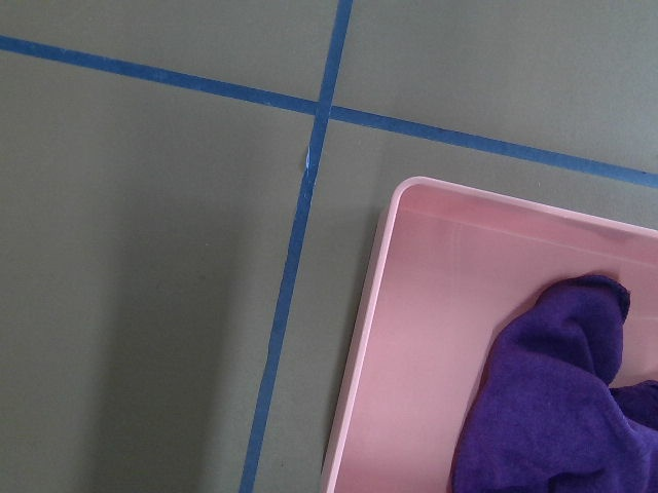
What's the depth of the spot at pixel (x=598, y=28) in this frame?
Maybe 352 millimetres.
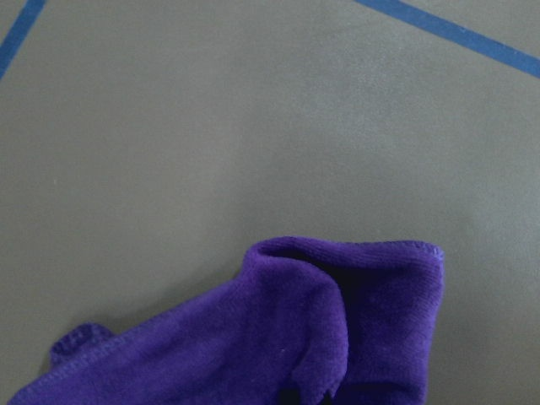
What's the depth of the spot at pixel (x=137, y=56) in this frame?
Maybe 199 millimetres.
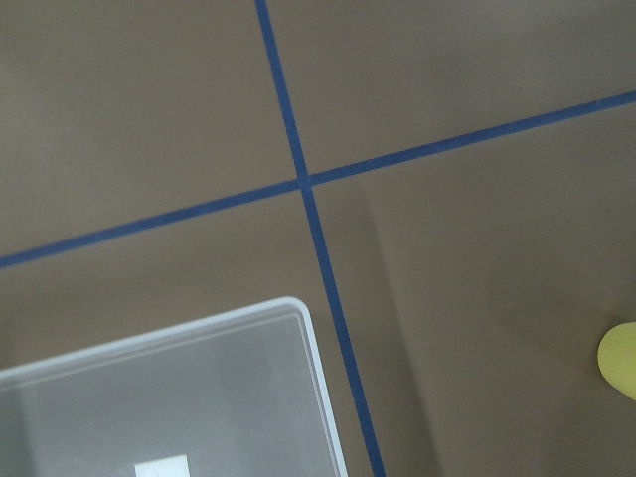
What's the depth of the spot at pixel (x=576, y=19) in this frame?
Maybe 413 millimetres.
